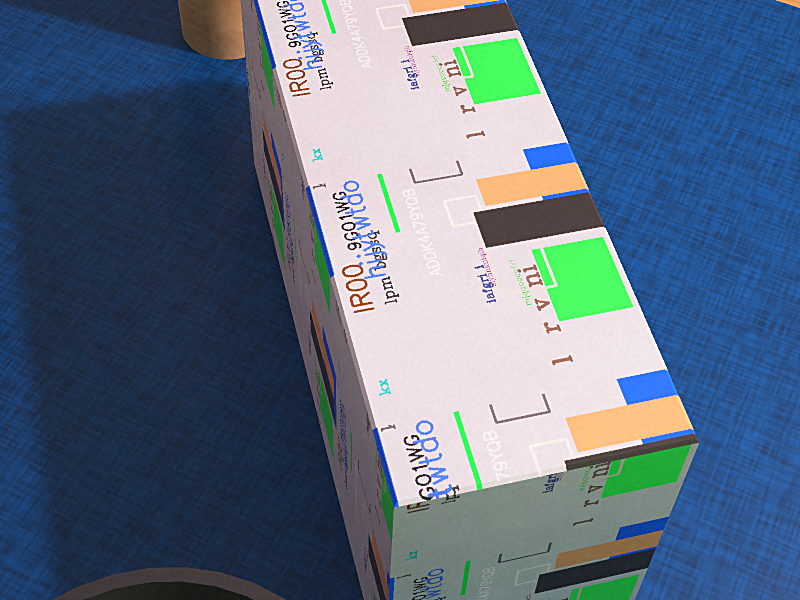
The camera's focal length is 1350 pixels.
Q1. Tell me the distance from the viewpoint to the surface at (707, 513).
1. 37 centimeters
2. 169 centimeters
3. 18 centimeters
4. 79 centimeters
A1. 1. 37 centimeters

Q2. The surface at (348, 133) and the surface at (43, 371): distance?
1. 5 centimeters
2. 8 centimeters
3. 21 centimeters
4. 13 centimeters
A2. 4. 13 centimeters

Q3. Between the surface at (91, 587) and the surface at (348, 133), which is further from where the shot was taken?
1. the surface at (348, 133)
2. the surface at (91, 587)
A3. 1. the surface at (348, 133)

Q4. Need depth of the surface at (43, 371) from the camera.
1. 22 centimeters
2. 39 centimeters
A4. 2. 39 centimeters

